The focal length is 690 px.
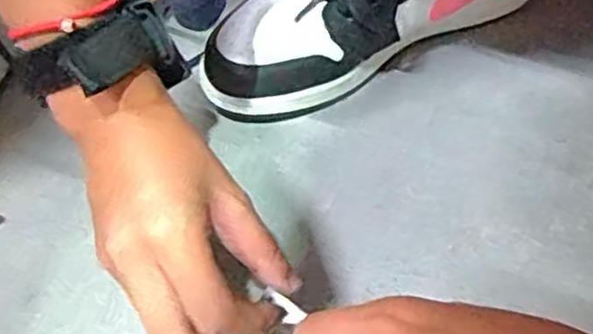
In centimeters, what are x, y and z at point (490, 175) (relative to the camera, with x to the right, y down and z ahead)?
(11.8, 0.5, 41.4)

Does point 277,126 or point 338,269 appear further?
point 277,126

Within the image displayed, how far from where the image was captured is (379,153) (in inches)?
16.97

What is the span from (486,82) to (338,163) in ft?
0.382

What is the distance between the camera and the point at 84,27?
0.300 meters

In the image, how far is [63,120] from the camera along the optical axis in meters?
0.320

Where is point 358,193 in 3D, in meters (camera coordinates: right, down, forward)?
(0.038, 0.016, 0.415)

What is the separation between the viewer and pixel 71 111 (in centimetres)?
31.7

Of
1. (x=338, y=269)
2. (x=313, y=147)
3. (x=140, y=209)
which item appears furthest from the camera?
(x=313, y=147)

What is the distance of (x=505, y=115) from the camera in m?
0.438

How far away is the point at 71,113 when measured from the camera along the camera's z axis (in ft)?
1.041

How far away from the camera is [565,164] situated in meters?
0.418

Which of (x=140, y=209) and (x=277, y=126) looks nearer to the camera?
(x=140, y=209)

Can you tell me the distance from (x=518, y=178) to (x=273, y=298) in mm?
177

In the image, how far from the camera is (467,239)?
39.5 centimetres

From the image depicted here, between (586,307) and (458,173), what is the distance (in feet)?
0.340

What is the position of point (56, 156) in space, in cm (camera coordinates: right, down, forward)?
(-15.6, -0.7, 45.2)

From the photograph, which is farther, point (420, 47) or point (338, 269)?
point (420, 47)

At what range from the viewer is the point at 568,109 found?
43.8cm

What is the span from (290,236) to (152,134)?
0.121 m

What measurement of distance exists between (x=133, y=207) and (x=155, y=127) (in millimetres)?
41

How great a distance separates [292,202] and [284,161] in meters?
0.033

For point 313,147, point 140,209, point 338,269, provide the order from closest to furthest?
point 140,209 → point 338,269 → point 313,147
